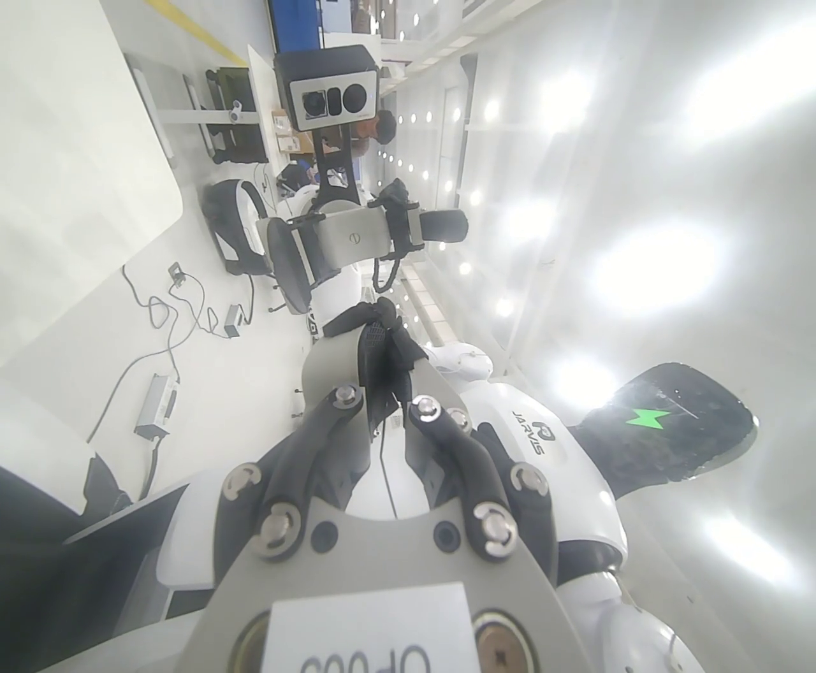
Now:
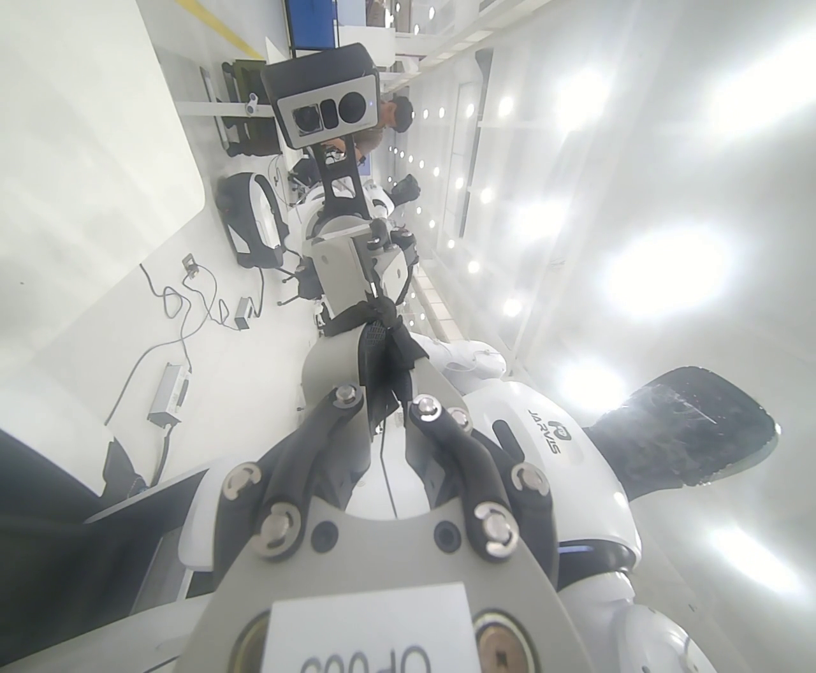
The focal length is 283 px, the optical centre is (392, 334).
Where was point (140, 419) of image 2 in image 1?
[126, 432]
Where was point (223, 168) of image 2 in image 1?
[209, 175]
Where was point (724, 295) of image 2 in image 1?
[709, 290]
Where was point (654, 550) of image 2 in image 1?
[651, 543]
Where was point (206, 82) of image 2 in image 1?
[190, 90]
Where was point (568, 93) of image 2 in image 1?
[552, 96]
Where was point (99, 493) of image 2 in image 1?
[80, 512]
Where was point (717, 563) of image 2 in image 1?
[713, 555]
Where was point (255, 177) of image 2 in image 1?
[242, 184]
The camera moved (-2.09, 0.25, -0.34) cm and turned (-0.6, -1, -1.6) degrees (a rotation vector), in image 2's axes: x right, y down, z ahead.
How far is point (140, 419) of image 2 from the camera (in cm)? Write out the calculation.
In image 1: (126, 432)
Lens distortion: small
Without the rotation = (126, 432) rotated by (0.6, 1, 1.6) degrees = (134, 420)
Parallax in x = 134 − 140 = -6 px, too small to triangulate
Depth ≈ 119.4 cm
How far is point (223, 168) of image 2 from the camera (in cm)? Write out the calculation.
In image 1: (209, 175)
Lens distortion: small
Without the rotation = (209, 175) rotated by (0.6, 1, 1.6) degrees = (219, 168)
Parallax in x = 219 − 223 = -4 px, too small to triangulate
Depth ≈ 227.9 cm
